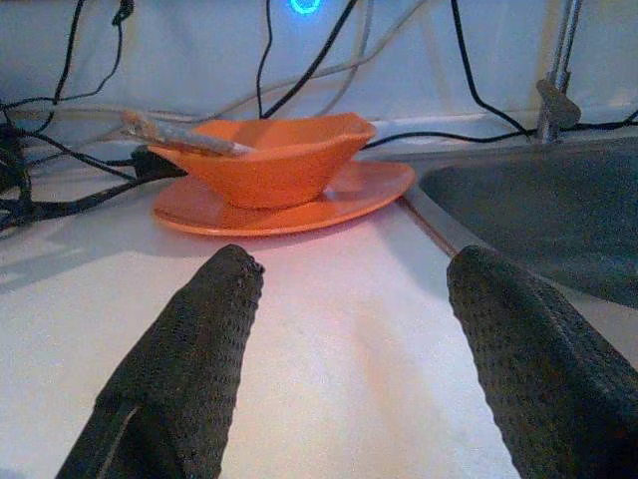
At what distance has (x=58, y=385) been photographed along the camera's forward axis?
0.577 feet

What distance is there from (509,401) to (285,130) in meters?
0.398

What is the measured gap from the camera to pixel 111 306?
0.232 m

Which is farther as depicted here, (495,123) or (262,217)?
(495,123)

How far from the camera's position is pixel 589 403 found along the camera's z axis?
0.188 ft

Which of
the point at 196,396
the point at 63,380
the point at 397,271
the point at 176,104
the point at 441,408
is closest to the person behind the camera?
the point at 196,396

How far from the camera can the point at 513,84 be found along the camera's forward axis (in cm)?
55.7

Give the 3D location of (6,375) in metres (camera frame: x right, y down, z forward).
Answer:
(-0.145, 0.062, 0.184)

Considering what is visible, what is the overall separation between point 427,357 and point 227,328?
0.401 ft

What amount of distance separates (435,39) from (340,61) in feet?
0.415

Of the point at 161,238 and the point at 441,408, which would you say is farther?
the point at 161,238

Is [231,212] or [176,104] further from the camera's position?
[176,104]

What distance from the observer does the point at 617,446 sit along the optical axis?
0.178 ft

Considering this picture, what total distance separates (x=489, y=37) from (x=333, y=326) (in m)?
0.499

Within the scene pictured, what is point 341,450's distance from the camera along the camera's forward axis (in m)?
0.138

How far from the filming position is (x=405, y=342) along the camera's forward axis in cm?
18.5

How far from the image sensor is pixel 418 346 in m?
0.182

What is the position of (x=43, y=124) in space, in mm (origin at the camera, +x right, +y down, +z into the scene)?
(-351, -145, 504)

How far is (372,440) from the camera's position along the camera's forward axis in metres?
0.141

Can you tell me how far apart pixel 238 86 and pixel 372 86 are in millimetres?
175

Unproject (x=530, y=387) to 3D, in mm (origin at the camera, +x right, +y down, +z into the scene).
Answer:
(36, 25, 68)

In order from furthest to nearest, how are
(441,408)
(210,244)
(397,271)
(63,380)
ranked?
(210,244) → (397,271) → (63,380) → (441,408)

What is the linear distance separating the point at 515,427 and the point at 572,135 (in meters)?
0.636
